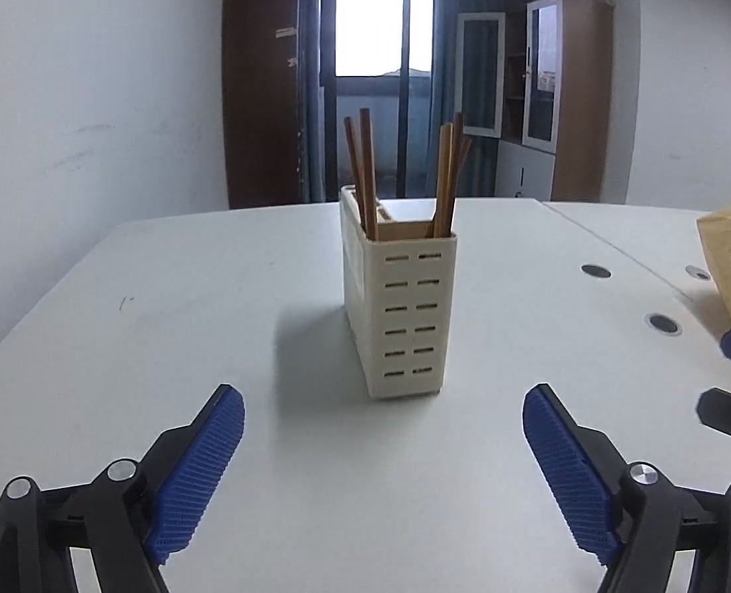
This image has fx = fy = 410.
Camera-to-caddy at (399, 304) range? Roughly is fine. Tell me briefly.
The depth of the caddy at (399, 304) is 0.3 m.

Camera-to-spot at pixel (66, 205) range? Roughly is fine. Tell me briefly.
The depth of the spot at pixel (66, 205) is 0.7 m.

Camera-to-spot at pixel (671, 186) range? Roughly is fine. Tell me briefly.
The depth of the spot at pixel (671, 186) is 2.0 m.

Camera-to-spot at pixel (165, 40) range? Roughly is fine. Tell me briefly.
The depth of the spot at pixel (165, 40) is 1.2 m.

